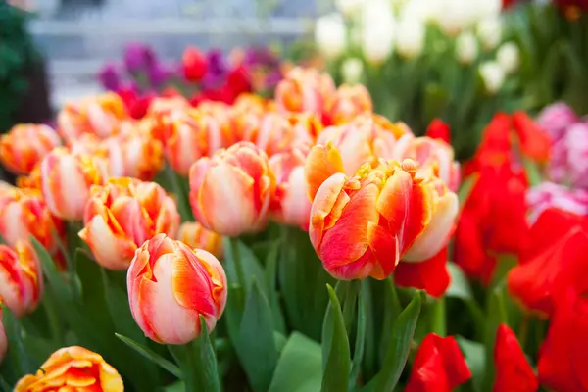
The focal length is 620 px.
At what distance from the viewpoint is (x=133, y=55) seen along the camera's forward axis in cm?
105

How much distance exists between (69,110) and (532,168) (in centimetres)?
52

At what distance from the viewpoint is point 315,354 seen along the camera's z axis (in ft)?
1.24

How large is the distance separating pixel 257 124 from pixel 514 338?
9.6 inches

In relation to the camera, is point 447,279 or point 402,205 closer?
point 402,205

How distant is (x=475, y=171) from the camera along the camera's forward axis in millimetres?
568

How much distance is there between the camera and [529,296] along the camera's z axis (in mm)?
420

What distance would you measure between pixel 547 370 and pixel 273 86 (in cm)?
76

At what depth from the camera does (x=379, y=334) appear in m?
0.42

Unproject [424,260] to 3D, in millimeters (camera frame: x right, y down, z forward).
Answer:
(75, 37, 358)

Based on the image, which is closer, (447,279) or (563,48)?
(447,279)

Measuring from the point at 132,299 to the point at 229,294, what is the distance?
0.10m

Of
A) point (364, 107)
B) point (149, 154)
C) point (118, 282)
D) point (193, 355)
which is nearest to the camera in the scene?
point (193, 355)

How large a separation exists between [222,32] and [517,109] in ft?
3.48

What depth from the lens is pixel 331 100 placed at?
58 centimetres

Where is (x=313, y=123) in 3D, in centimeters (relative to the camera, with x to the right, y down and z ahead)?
(1, -5, 45)

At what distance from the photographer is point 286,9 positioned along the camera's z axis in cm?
204

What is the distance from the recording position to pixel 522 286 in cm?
42

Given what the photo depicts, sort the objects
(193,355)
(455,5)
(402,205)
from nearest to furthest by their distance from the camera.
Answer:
(402,205)
(193,355)
(455,5)

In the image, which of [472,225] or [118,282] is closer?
[118,282]

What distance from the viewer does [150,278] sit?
0.95ft

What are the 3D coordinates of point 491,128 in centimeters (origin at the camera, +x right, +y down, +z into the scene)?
(21, -7, 66)

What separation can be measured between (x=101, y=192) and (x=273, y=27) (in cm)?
171
